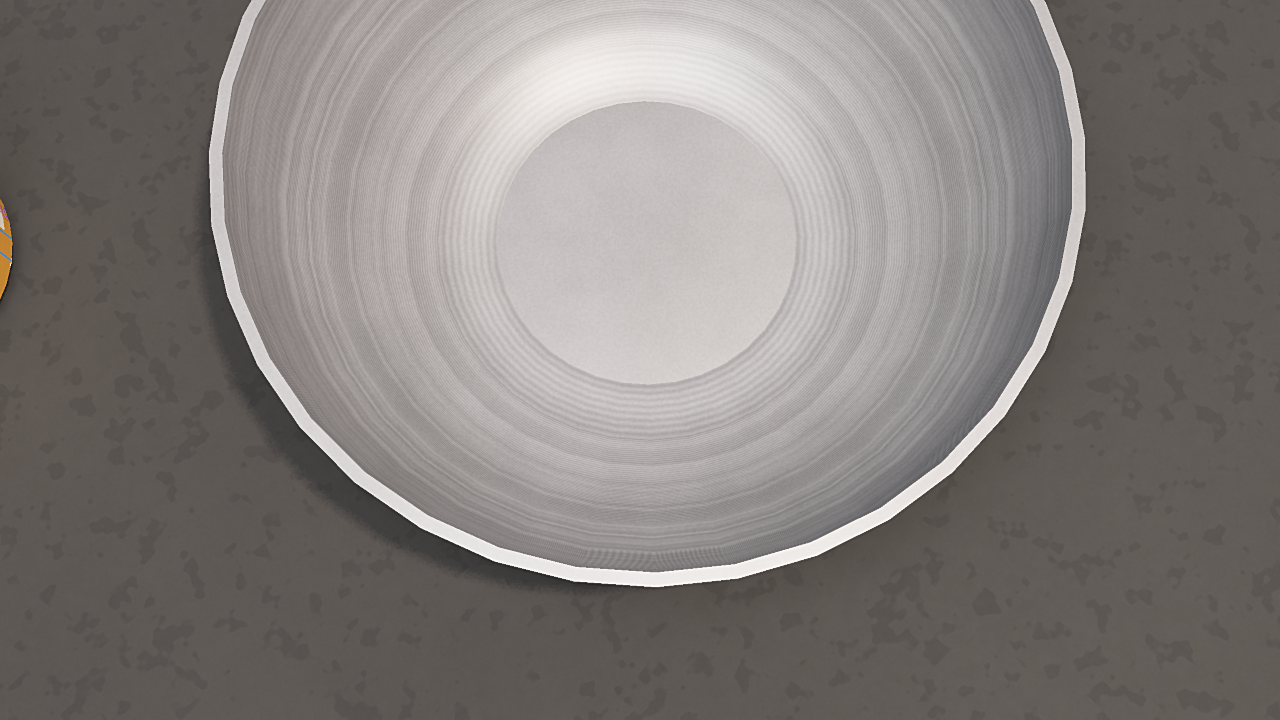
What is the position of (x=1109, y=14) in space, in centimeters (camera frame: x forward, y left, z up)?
(41.4, -13.2, 9.7)

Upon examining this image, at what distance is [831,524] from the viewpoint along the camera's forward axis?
0.325 meters

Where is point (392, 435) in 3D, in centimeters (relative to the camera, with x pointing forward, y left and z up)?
(34.7, 5.9, -1.8)

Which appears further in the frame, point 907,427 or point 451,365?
point 451,365

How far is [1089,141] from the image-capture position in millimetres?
405

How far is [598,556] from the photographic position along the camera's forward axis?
329 millimetres

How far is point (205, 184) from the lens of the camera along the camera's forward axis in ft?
1.318

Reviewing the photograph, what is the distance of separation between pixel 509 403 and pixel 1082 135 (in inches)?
6.06

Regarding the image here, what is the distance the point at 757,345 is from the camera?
1.266 ft

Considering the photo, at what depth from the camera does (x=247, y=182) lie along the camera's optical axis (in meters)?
0.343

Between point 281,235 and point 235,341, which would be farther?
point 235,341

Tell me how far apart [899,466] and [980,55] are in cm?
10.6

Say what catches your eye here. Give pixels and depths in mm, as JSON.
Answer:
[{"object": "bowl", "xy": [647, 259], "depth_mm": 392}]

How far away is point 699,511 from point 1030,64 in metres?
0.132

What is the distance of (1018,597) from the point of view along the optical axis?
374mm

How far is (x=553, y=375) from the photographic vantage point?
38.3 centimetres

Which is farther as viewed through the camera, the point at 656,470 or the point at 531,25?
the point at 531,25

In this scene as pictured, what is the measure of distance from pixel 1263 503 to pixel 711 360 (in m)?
0.147
